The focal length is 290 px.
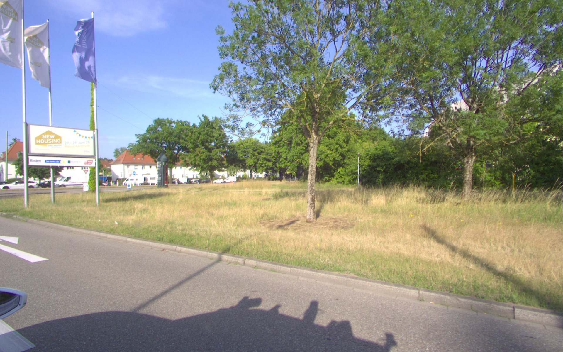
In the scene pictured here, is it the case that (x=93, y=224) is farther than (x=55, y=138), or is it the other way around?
(x=55, y=138)

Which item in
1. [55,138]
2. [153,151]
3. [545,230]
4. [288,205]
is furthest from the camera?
[153,151]

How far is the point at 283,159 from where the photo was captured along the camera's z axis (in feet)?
141

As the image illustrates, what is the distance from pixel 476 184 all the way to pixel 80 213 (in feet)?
93.3

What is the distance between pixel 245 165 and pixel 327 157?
27.3 meters

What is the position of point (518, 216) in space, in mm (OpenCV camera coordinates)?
(7553, 1093, 9202)

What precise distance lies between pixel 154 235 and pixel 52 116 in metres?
16.1

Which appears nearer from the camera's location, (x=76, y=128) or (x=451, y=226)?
(x=451, y=226)

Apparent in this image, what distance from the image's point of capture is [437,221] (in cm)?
917

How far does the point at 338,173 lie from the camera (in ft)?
111

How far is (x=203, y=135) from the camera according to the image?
152 ft

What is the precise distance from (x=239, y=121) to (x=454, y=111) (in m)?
11.6

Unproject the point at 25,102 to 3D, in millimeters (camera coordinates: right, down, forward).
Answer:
(-13300, -3913, 14917)

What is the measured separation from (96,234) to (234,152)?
49106 millimetres

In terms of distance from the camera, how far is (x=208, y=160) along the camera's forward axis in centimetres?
4781

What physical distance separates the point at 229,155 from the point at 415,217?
5068 cm

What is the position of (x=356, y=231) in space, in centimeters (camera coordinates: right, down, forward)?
(226, 146, 868)

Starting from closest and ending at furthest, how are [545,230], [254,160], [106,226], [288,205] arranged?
[545,230] < [106,226] < [288,205] < [254,160]

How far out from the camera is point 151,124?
5807cm

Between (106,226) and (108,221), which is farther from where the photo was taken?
(108,221)

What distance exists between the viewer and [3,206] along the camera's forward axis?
1513 centimetres

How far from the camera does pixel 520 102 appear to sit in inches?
454

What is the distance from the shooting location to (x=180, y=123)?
61.4 meters
